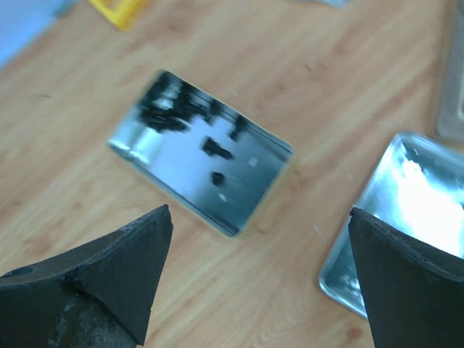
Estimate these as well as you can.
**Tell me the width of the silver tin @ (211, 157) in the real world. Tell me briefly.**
The breadth of the silver tin @ (211, 157) is about 126 mm.

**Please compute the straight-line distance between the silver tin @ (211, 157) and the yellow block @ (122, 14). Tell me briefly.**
Straight-line distance, the silver tin @ (211, 157) to the yellow block @ (122, 14): 246 mm.

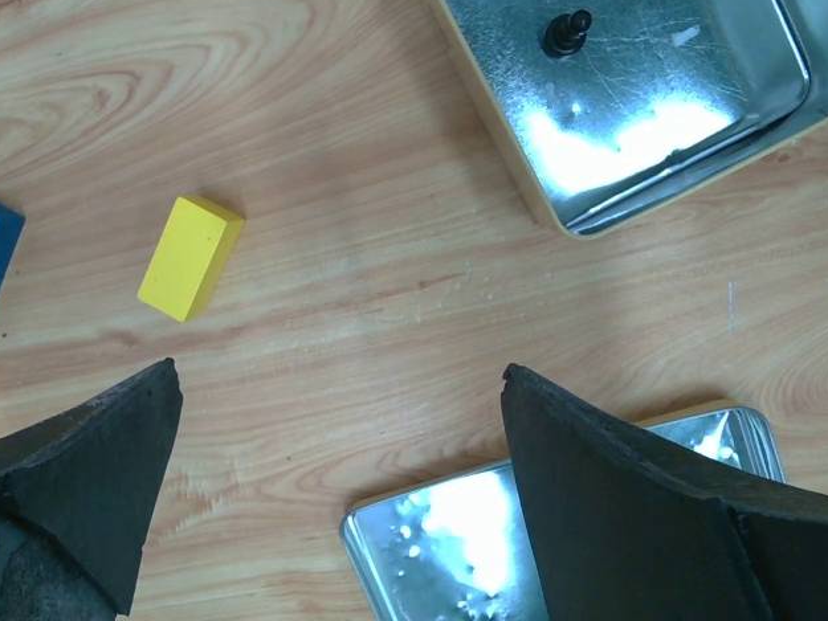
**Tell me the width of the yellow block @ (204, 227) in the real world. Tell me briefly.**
The breadth of the yellow block @ (204, 227) is about 29 mm.

